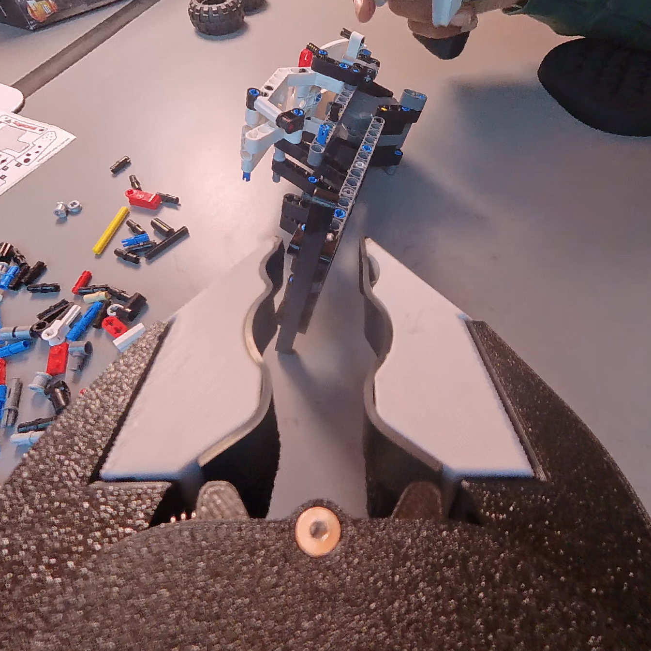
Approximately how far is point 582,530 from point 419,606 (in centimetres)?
2.8

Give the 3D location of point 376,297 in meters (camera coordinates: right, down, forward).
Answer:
(0.014, -0.009, 0.104)

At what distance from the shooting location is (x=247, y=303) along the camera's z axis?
0.332ft

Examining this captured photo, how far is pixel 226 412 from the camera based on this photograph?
7.5 cm

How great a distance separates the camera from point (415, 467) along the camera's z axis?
0.07m

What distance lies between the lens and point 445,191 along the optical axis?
0.26 meters

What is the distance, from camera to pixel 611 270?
224 mm

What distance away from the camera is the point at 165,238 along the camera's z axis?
24.5 centimetres

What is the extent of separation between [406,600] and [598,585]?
0.086 feet

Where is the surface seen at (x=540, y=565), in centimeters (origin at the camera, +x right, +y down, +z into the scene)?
(2.7, 3.0, 5.3)

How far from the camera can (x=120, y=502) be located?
6.3 centimetres

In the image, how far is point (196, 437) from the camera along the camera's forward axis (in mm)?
71

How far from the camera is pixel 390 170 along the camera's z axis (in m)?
0.26

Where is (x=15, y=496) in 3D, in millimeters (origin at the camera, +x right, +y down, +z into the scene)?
(-47, 25, 63)
